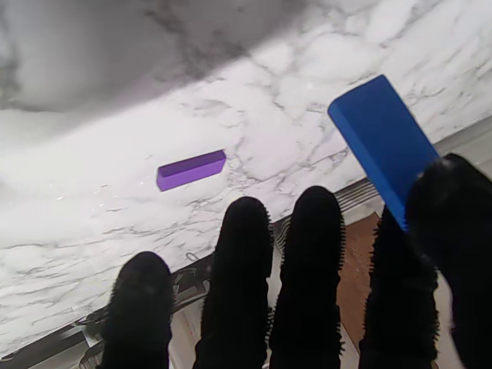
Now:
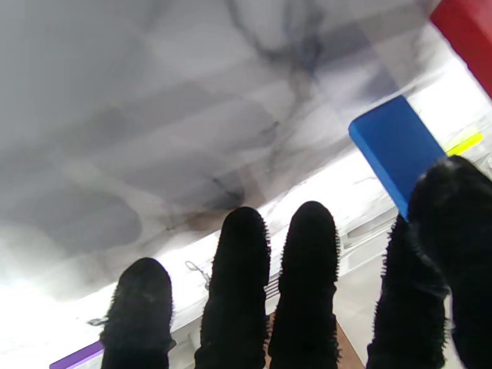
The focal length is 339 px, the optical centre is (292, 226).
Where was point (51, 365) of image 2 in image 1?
[159, 169]
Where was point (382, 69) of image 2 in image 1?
out of view
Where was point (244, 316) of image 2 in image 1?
on the gripper
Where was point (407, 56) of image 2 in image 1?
out of view
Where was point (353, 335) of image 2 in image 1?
hidden
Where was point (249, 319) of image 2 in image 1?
on the gripper
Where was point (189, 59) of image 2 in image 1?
out of view
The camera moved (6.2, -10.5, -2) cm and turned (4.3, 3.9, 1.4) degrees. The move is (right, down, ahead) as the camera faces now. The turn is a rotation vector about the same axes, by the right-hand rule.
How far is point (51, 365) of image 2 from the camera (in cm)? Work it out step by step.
In image 1: (159, 169)
Lens distortion: small
Corrected for the turn = (159, 169) rotated by (-4.3, -3.9, -1.4) degrees = (132, 197)
Parallax in y = 197 − 365 = -168 px
Pixels from centre = 197 − 226 = -29 px
Depth = (focal length × move down − pixels from centre × move ahead) ÷ parallax = (339 × (-10.5) − (-29) × (-2)) ÷ (-168) = (-3559.5 − 58) ÷ (-168) = -3617.5 ÷ (-168) = 21.5 cm
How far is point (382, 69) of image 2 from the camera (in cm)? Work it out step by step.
In image 1: out of view, so can't triangulate
Depth by eye ≈ 8.2 cm
